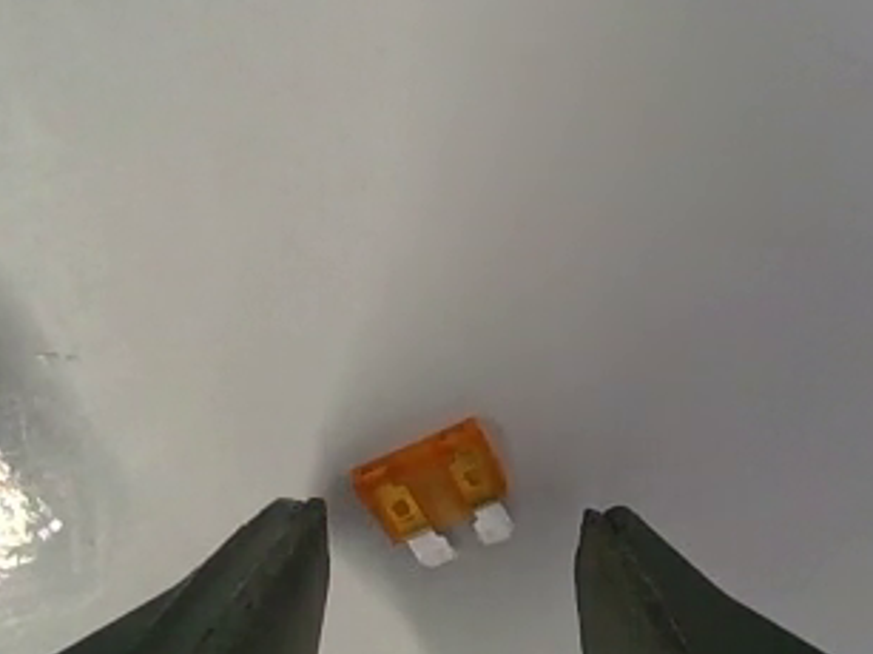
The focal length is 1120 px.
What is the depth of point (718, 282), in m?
0.14
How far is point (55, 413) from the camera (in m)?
0.15
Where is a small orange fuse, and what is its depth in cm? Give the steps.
Location: (442, 481)
Edges: (382, 524), (505, 471)
Size in pixels = sqrt((505 - 382)^2 + (524 - 471)^2) = 134 px
True size ≈ 1.8 cm
Distance from the camera = focal length * true size / size in pixels = 1120 * 1.8 / 134 = 15.0 cm
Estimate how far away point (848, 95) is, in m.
0.14
